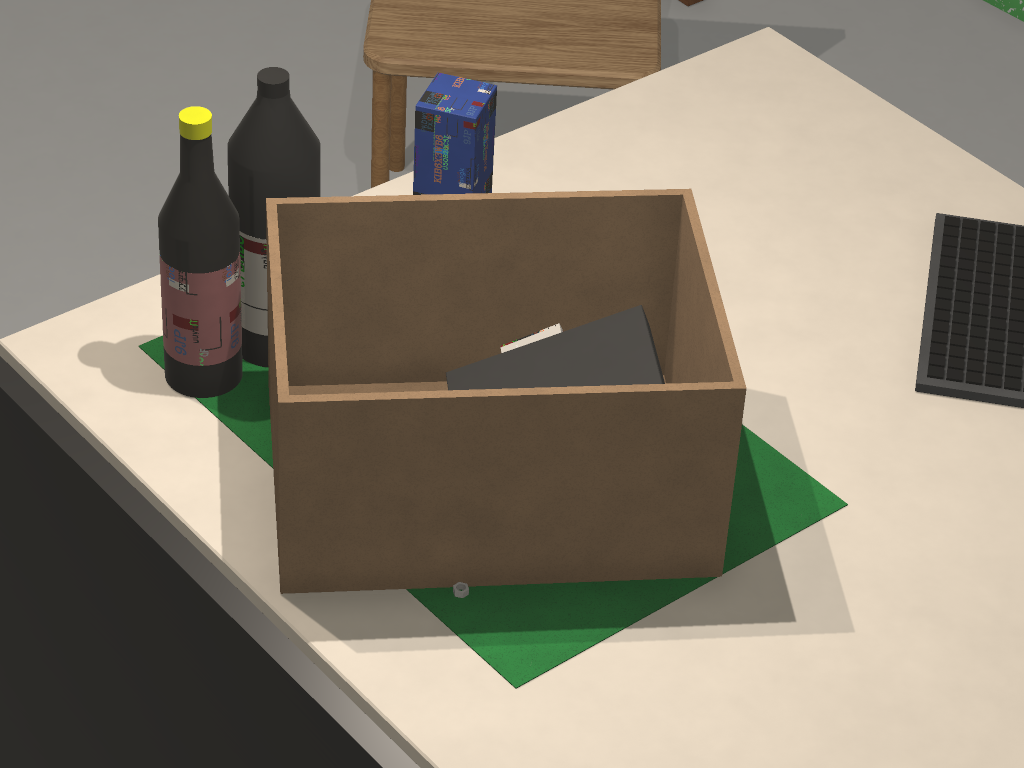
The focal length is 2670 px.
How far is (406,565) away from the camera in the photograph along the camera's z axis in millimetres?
2374

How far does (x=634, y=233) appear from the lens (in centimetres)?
253.2

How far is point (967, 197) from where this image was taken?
2921mm

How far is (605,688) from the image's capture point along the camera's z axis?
2308 millimetres

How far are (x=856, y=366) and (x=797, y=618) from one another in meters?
0.379

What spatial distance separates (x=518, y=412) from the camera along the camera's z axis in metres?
2.277

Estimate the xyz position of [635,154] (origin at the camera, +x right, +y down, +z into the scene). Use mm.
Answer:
(137, -254, 2957)

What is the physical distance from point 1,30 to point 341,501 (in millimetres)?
2680

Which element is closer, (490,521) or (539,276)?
(490,521)

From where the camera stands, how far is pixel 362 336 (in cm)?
257.5

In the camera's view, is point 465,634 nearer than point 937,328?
Yes

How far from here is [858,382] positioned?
2.658 metres

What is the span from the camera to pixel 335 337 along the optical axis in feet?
8.440

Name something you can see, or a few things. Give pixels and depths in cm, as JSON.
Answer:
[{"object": "bottle", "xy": [200, 270], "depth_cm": 249.3}]

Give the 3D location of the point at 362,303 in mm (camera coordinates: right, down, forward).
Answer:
(-143, -77, 2550)

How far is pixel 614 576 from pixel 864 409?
1.196ft

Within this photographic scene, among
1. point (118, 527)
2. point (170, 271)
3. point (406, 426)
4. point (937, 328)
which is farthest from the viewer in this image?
point (937, 328)

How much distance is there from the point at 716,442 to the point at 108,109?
8.175ft
